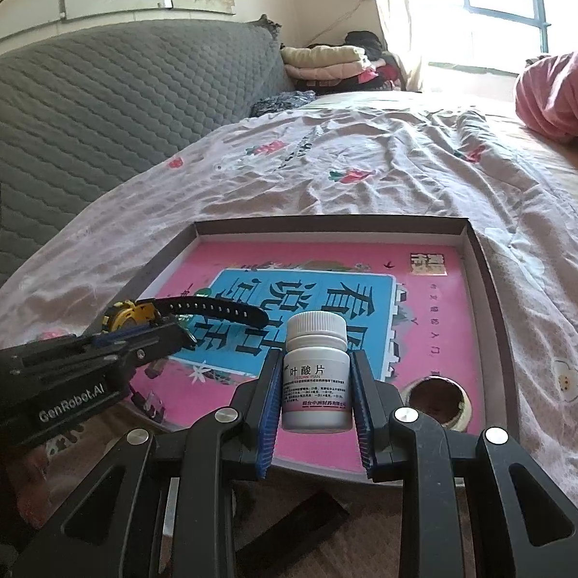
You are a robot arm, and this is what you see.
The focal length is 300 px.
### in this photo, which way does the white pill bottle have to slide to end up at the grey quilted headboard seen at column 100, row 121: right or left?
left

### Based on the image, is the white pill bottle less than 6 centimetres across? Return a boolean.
true

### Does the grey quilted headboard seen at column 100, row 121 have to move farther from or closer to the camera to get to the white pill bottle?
closer

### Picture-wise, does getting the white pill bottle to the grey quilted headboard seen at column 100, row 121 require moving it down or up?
up

